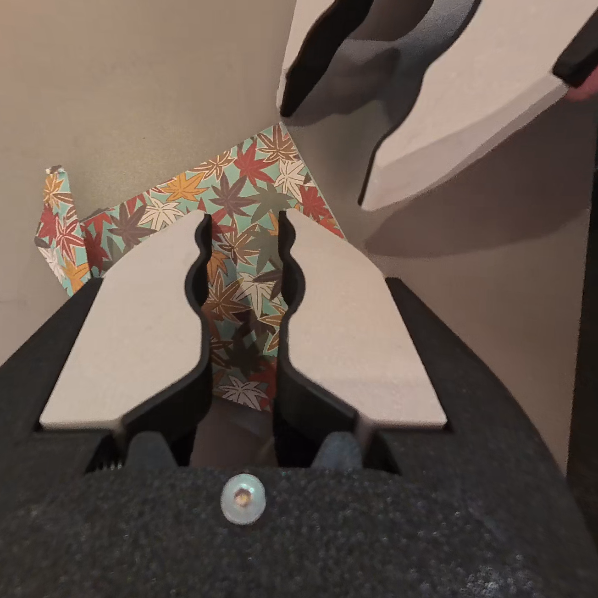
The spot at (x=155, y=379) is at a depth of 0.07 m.
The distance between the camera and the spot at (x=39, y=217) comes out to 0.13 m.
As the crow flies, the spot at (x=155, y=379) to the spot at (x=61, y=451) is 0.02 m.
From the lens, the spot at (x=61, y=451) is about 0.06 m away.
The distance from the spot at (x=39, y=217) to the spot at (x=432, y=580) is 0.16 m.
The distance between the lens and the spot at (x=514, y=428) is 0.07 m.
